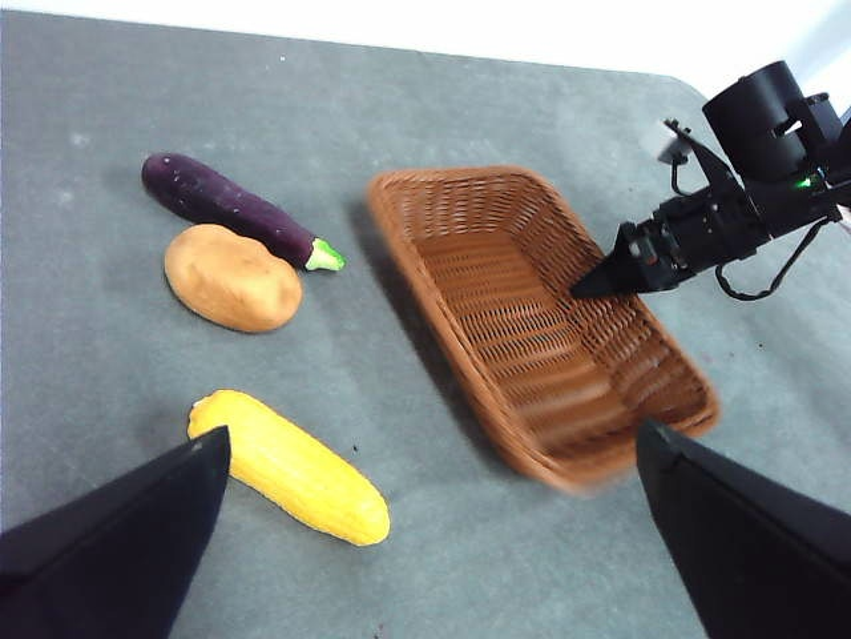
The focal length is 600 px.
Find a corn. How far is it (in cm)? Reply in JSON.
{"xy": [275, 458], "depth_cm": 34.5}
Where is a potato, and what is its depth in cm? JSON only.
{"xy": [222, 273], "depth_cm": 39.9}
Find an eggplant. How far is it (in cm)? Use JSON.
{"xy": [184, 185], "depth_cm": 46.8}
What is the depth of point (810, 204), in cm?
40.4
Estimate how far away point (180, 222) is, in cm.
48.6
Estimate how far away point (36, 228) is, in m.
0.437
